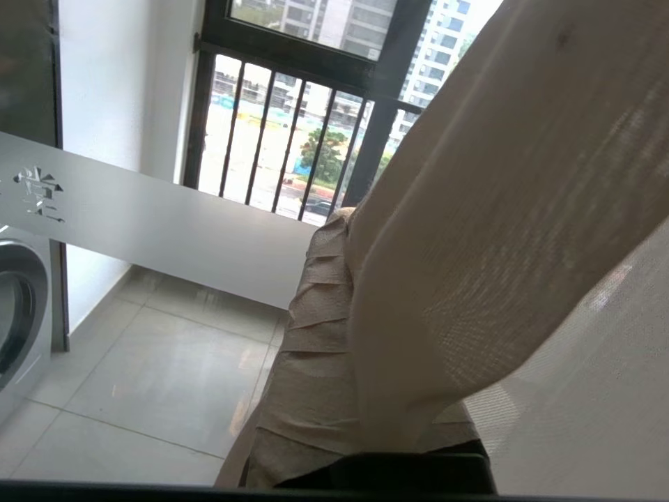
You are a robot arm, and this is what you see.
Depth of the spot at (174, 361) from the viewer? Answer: 1.74m
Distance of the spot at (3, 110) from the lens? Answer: 1.04m
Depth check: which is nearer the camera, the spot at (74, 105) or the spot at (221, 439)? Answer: the spot at (74, 105)
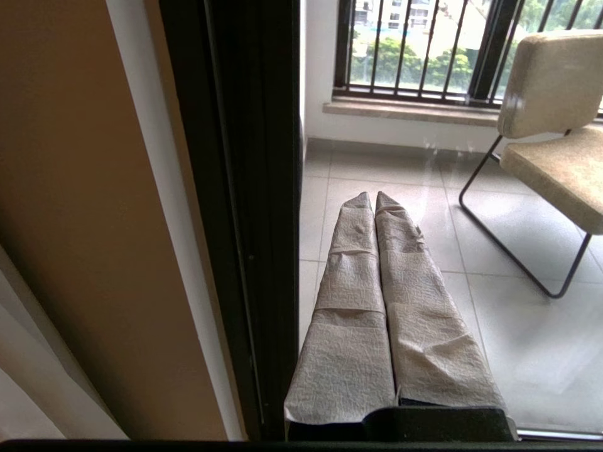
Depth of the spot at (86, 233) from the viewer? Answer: 0.47m
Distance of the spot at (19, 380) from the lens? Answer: 0.46m
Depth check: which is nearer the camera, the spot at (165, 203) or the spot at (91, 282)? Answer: the spot at (165, 203)
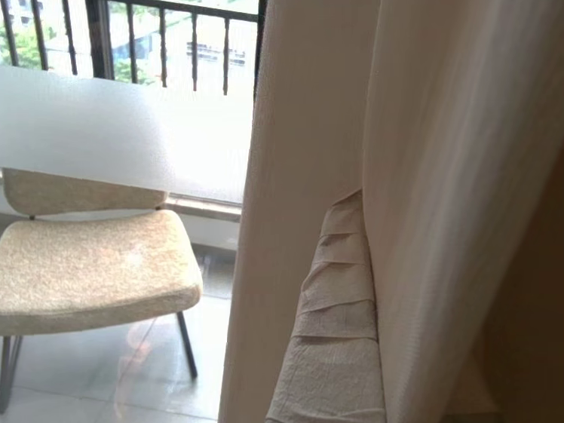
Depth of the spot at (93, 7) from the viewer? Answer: 1.94m
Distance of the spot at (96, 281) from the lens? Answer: 1.48m
